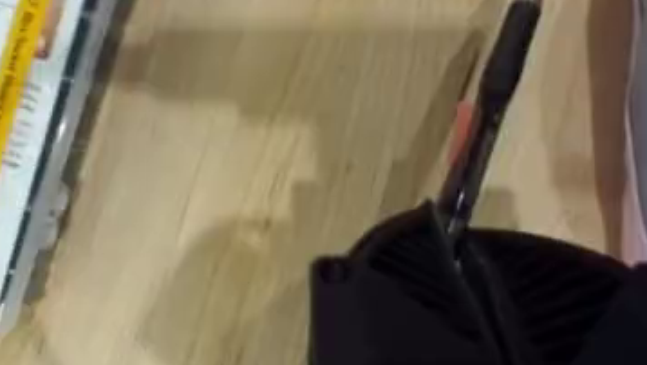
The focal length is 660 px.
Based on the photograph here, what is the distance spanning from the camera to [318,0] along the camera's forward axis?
266mm

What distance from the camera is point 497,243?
16.7 cm

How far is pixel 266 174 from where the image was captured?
0.877ft

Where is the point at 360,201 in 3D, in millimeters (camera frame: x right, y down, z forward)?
(15, 8, 268)

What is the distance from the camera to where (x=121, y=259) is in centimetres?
26.7

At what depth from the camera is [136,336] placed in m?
0.268

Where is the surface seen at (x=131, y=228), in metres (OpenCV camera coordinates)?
(-0.079, 0.019, 0.267)

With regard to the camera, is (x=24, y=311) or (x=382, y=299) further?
(x=24, y=311)

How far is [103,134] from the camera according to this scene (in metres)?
0.266

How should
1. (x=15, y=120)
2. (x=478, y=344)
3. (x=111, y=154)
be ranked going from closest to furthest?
(x=478, y=344) < (x=15, y=120) < (x=111, y=154)

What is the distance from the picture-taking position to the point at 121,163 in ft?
0.874

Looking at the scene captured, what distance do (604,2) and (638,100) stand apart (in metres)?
0.059

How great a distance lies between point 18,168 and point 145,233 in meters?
0.057

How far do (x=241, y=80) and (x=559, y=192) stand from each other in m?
0.136

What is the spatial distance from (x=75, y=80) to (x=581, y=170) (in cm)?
19.8

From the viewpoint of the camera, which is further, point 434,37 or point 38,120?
point 434,37

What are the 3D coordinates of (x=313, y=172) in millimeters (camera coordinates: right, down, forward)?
(-4, -4, 267)

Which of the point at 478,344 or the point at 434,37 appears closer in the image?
the point at 478,344

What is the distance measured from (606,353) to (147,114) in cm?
19.5

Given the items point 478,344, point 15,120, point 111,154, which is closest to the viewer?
point 478,344

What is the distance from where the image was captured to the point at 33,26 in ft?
0.750

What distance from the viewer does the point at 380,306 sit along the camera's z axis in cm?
14.6

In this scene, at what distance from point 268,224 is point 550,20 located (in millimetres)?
139
